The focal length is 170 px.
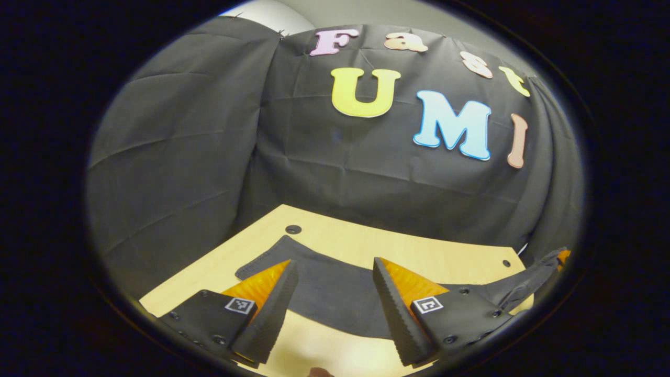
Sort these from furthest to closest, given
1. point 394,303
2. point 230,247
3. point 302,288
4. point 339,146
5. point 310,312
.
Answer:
point 339,146 > point 230,247 > point 302,288 > point 310,312 > point 394,303

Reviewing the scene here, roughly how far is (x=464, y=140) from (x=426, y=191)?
361mm

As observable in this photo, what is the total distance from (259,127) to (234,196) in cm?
63.2

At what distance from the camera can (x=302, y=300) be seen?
31.2 centimetres

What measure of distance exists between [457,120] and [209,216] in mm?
1587

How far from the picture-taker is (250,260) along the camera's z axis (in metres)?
0.410

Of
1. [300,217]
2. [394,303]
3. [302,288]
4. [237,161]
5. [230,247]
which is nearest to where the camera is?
[394,303]

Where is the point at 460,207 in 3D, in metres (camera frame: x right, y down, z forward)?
(0.642, 0.087, 0.680)

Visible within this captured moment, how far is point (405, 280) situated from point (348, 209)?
840 mm

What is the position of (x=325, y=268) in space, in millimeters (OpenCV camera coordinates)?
(-27, 247, 430)

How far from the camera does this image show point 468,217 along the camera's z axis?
670mm

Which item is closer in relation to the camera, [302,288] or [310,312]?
[310,312]

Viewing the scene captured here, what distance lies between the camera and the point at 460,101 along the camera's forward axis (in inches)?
21.01

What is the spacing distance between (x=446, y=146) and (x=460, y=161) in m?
0.108

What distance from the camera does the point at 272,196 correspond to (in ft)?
3.880

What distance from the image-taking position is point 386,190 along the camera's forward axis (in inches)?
32.41

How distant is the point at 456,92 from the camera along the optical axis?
525 millimetres

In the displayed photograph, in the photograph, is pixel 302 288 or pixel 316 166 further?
pixel 316 166

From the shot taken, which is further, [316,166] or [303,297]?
[316,166]

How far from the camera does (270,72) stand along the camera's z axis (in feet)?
3.066

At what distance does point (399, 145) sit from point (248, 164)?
1126 mm

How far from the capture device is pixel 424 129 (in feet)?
2.185

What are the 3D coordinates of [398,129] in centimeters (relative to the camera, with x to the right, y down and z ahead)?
(30.8, -34.5, 72.3)
